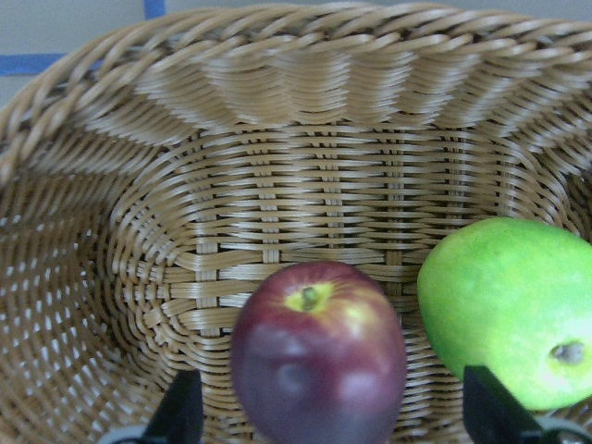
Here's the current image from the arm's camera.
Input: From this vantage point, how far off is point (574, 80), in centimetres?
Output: ~17.3 centimetres.
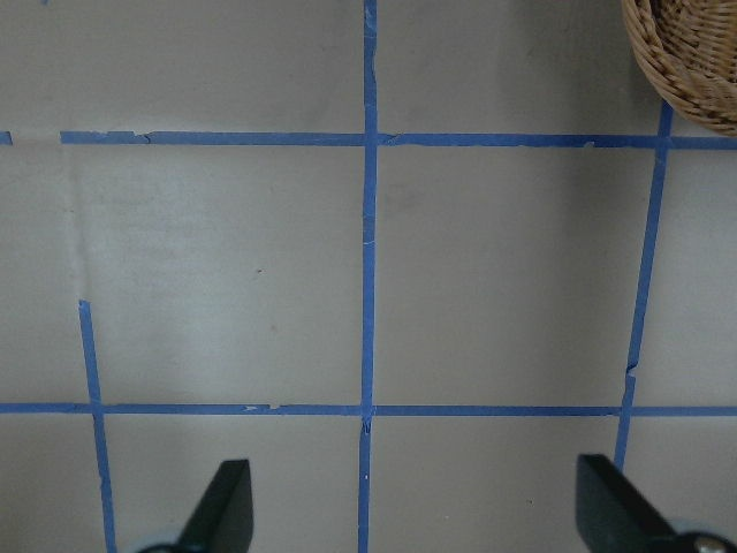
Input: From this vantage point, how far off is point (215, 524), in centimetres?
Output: ~11.4 centimetres.
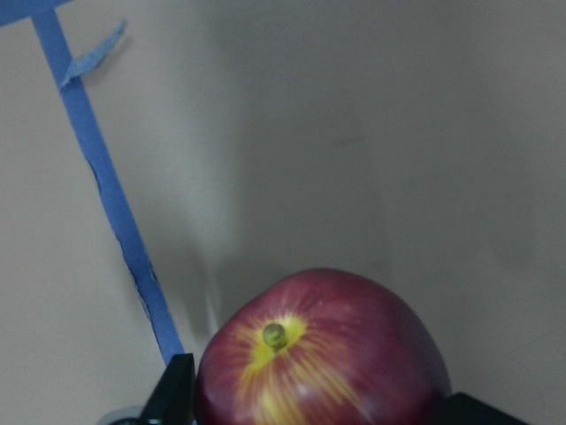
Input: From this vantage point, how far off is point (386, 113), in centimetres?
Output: ~15.2 centimetres.
